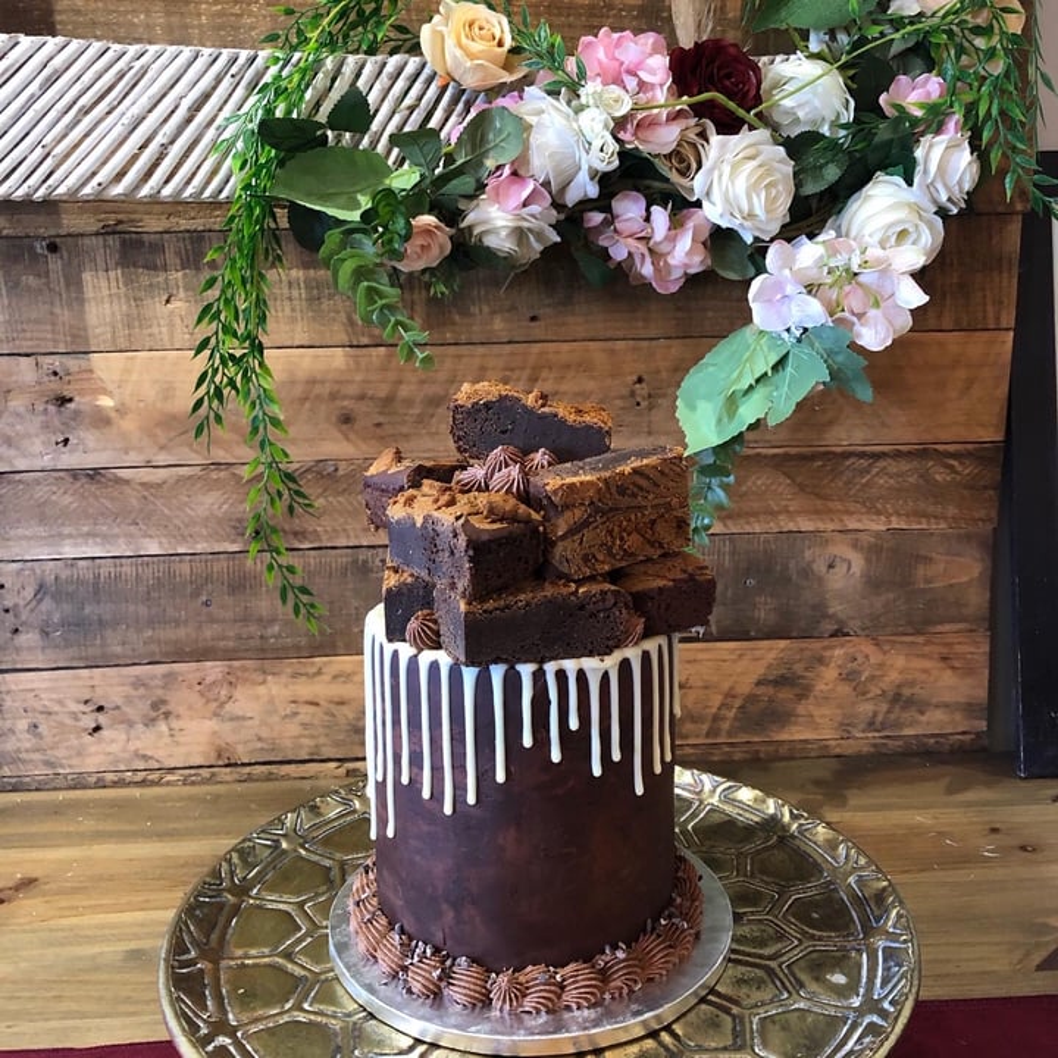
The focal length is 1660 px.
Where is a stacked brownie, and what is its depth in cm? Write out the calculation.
Pixel: (535, 535)
Edge pixels: (368, 515), (706, 565)
Apparent span = √((706 - 368)² + (565 - 515)²) = 342 px
Actual span ≈ 16.3 cm
Depth = focal length × actual span / apparent span = 1660 × 16.3 / 342 = 79.1 cm
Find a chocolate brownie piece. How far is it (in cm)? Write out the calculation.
Pixel: (538, 622)
Edge pixels: (441, 629), (638, 616)
Apparent span = √((638 - 441)² + (629 - 616)²) = 197 px
Actual span ≈ 9.3 cm
Depth = focal length × actual span / apparent span = 1660 × 9.3 / 197 = 78.4 cm
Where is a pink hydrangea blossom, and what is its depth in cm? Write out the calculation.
Pixel: (838, 288)
Edge pixels: (753, 282), (926, 297)
Apparent span = √((926 - 753)² + (297 - 282)²) = 174 px
Actual span ≈ 10.2 cm
Depth = focal length × actual span / apparent span = 1660 × 10.2 / 174 = 97.3 cm
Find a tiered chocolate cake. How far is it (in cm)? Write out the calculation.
Pixel: (526, 713)
Edge pixels: (517, 1008), (535, 396)
Apparent span = √((535 - 517)² + (1008 - 396)²) = 612 px
Actual span ≈ 29.8 cm
Depth = focal length × actual span / apparent span = 1660 × 29.8 / 612 = 80.8 cm
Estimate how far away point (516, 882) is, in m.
0.808
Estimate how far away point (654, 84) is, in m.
0.950
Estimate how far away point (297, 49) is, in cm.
97.9
